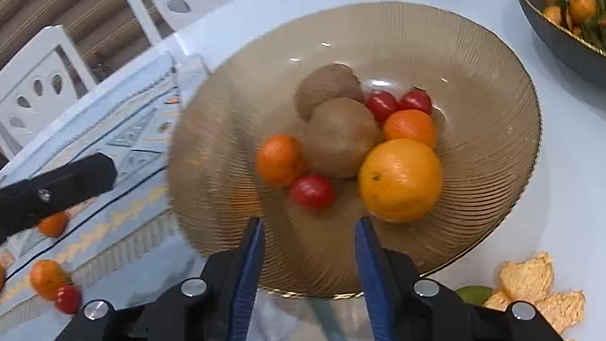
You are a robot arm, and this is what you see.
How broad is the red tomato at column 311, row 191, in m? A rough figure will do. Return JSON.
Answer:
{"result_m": 0.03}
